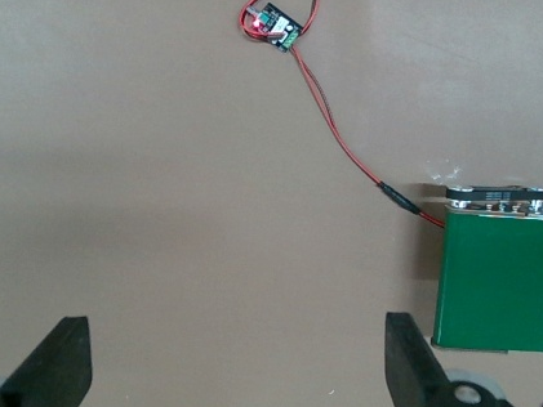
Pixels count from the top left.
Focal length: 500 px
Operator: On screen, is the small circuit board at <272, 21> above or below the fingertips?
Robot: In the photo, the small circuit board at <272, 21> is above the fingertips.
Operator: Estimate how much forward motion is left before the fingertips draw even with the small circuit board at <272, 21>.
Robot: It's 41.6 cm.
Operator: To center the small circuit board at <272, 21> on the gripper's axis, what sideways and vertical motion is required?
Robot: Move 1.0 cm right and 15.7 cm up.
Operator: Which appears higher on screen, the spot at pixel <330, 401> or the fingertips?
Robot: The fingertips are higher in the image.
